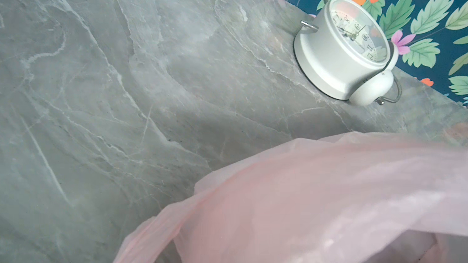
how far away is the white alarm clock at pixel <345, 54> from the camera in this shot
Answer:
The depth is 9.4 inches.
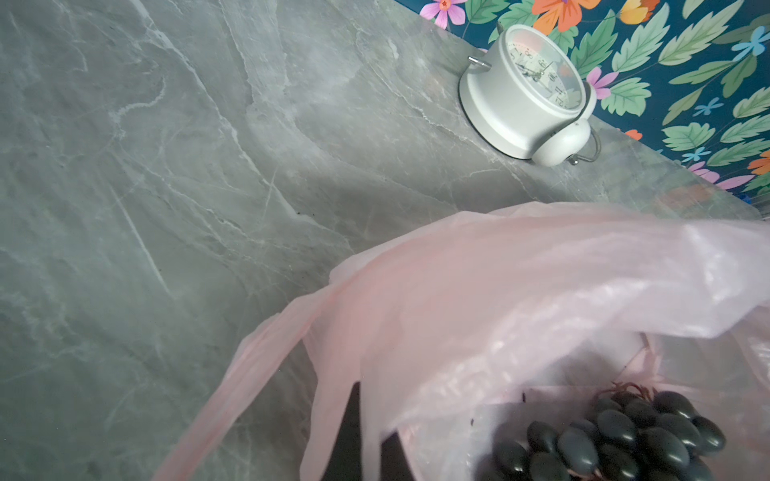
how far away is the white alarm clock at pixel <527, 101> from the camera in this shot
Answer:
The depth is 9.3 inches.
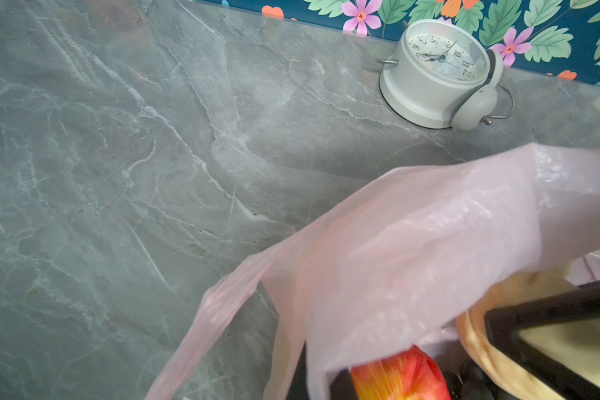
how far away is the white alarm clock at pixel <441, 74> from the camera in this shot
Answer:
The depth is 9.6 inches.
